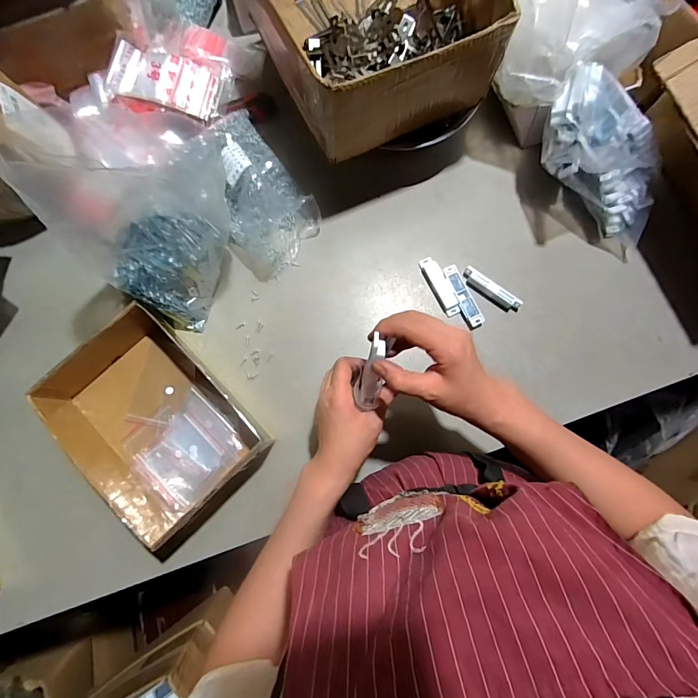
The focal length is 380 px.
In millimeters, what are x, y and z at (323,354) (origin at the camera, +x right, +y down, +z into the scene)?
(-37, 8, 547)

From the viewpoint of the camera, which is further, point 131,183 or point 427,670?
point 131,183

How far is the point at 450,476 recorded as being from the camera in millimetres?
402

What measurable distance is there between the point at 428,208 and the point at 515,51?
8.16 inches

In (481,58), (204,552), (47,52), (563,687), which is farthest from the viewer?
(47,52)

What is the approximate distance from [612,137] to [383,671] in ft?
2.017

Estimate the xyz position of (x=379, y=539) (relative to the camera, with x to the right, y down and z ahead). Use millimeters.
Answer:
(23, 147, 293)

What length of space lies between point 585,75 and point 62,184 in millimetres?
703

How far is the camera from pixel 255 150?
541mm

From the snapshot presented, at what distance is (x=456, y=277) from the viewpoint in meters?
0.553

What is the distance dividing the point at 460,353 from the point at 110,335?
43.6 centimetres

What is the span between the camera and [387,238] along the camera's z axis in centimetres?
56.9

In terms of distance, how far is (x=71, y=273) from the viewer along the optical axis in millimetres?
543

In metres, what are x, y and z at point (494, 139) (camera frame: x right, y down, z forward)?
(0.225, -0.325, 0.590)

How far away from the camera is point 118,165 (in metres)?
0.552

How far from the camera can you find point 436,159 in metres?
0.612

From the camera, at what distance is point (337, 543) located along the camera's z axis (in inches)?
12.02

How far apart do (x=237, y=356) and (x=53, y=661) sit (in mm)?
712

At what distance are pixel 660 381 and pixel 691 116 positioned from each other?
33.1 centimetres

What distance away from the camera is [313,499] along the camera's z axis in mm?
394

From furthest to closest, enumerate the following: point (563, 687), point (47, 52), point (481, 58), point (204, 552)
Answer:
point (47, 52) → point (204, 552) → point (481, 58) → point (563, 687)

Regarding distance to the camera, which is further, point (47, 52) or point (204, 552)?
point (47, 52)
